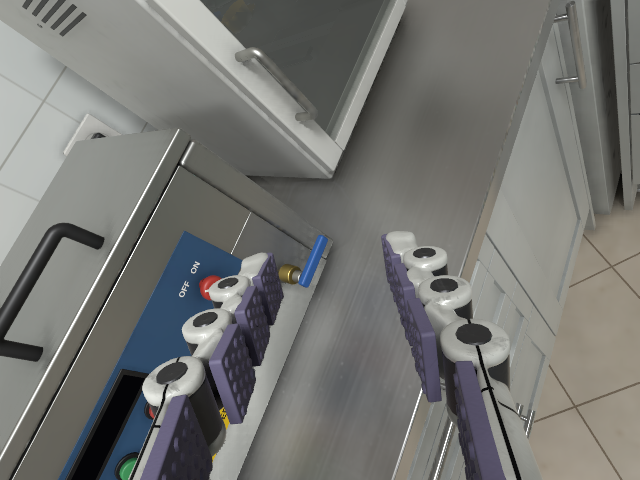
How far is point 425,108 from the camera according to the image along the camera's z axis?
0.524m

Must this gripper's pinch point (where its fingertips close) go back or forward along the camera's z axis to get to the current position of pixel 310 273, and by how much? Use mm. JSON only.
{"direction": "forward", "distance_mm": 276}

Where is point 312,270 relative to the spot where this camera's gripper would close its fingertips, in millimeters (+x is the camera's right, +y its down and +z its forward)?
(-12, 16, 278)

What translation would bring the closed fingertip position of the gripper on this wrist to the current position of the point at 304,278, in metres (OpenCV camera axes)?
(-0.021, 0.024, 0.272)

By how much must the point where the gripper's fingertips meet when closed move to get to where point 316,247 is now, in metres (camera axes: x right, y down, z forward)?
(-0.008, -0.010, 0.280)

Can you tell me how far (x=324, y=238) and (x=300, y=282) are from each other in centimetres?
5.7

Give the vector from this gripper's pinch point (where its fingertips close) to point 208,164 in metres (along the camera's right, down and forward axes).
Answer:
(-0.110, -0.090, 0.213)

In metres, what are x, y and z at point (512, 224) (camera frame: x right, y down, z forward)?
(0.308, -0.025, 0.609)

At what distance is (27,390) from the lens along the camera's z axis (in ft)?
0.967

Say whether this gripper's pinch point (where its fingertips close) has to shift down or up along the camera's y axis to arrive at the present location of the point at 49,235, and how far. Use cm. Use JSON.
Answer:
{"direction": "up", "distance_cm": 2.2}

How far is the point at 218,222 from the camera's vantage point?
37.8 cm

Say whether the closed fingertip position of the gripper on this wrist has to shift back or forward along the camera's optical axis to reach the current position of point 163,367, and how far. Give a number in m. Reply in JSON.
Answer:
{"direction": "back", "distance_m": 0.050}

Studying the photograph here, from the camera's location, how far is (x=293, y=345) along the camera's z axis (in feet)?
1.604

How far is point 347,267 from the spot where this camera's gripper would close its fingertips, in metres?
0.343

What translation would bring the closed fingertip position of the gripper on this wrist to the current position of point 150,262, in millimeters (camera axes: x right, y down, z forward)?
(-153, 1, 187)

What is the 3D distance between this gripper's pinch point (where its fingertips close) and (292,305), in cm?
32.7

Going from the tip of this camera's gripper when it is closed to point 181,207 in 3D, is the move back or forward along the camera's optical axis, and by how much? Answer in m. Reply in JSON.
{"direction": "forward", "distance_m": 0.200}

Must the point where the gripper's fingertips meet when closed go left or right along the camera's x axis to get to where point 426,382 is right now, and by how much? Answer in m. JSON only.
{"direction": "right", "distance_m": 0.024}
